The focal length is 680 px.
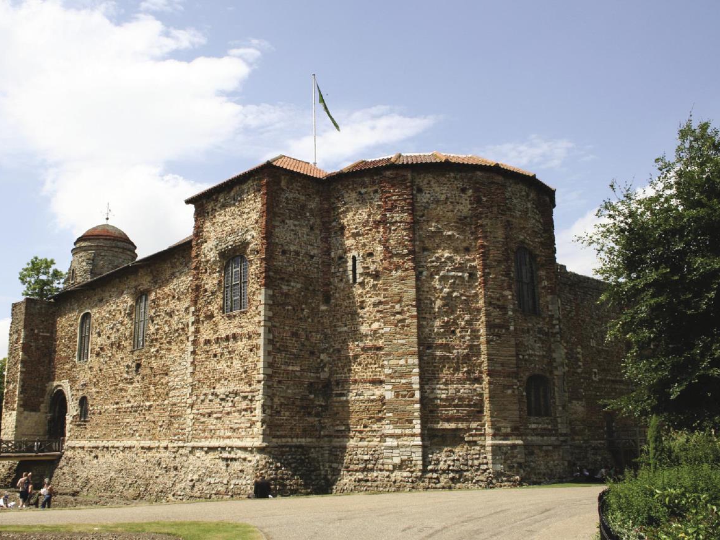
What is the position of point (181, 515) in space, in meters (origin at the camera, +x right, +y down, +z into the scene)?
(-3.79, 5.20, 14.44)

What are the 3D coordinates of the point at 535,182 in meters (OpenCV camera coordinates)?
(5.73, -2.84, 22.19)

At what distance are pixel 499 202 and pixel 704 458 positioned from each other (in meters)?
9.67

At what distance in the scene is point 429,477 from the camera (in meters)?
18.3

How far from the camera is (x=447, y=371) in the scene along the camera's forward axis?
760 inches

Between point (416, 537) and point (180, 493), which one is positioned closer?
point (416, 537)

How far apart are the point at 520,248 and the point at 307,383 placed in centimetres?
788

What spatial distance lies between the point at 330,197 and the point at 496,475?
9.71 m

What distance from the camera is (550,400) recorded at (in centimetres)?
2071

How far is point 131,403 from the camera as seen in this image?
26.5 meters

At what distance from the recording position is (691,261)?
15.7 metres

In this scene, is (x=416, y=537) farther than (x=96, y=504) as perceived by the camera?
No

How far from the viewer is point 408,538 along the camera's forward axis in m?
10.7

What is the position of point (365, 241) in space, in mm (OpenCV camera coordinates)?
(171, -878, 20718)

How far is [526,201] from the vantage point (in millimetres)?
21912

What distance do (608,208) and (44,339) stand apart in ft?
90.3

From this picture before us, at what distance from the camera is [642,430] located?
2585cm

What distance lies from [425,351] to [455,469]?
10.9ft

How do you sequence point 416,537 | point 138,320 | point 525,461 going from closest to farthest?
point 416,537, point 525,461, point 138,320

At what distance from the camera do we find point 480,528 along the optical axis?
38.0 feet

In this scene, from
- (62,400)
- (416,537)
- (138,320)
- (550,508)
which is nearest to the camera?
(416,537)

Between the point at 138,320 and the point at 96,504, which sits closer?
the point at 96,504

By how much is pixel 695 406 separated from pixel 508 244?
7050 mm
